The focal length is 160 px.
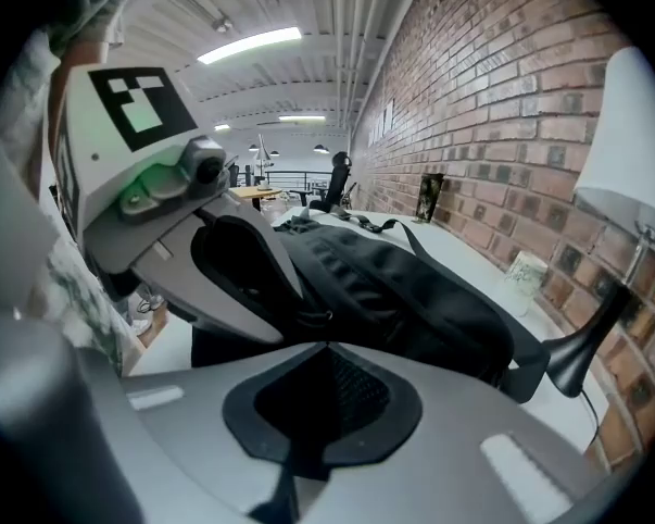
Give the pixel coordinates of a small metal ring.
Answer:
(329, 314)

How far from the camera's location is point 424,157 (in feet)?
2.183

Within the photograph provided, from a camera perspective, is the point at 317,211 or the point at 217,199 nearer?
the point at 217,199

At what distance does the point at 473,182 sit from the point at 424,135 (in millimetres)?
471

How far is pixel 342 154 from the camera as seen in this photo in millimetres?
1489

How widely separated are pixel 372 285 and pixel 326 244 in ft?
0.246

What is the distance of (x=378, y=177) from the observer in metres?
1.546

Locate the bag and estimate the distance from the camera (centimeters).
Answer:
(412,295), 11.4 centimeters

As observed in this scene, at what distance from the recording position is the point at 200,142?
69 mm

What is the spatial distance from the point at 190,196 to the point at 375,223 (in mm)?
502

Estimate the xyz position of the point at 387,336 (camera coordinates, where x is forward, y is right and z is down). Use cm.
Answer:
(10.5, 4.2, 5.2)

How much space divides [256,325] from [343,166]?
1791 millimetres

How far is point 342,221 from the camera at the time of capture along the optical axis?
50.5 cm

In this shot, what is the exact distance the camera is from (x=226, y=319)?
0.076 metres

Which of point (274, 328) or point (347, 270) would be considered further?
point (347, 270)

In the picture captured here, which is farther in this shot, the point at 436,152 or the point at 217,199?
the point at 436,152

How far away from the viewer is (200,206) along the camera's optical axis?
0.288 feet

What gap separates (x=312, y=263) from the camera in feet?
0.504

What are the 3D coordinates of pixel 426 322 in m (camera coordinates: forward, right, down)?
(0.097, 0.067, 0.041)
